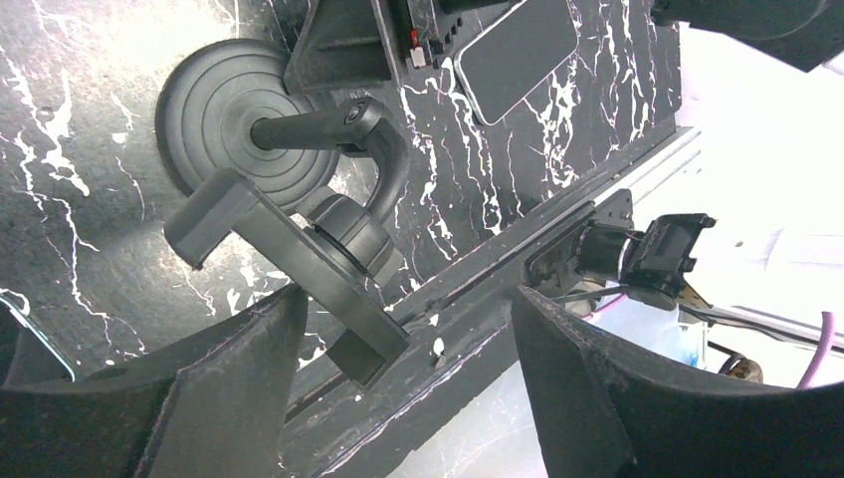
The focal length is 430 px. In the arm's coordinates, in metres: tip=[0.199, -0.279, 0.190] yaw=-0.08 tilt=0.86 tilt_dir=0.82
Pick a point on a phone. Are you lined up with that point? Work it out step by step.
Phone: at (508, 60)
Spot straight below the gripper: (253, 216)
Offset right in the picture: about 0.232 m
Offset up in the picture: about 0.121 m
Picture right, in the arm's axes = (cos(yaw), sin(yaw)) = (cos(-0.08), sin(-0.08)) = (0.997, -0.080)
Picture up, in the arm's axes = (-sin(yaw), cos(yaw)) = (0.080, 0.997)
Move = offset right * picture right + offset up * picture up = 0.232 * (0.997, -0.080) + 0.121 * (0.080, 0.997) = (0.241, 0.102) m
Target = tip + move = (0.199, -0.279) + (0.241, 0.102) = (0.440, -0.177) m
Length of the move = sqrt(0.241^2 + 0.102^2) = 0.262 m
Lined up (within 0.02 m)? 0.262 >= 0.02, so no
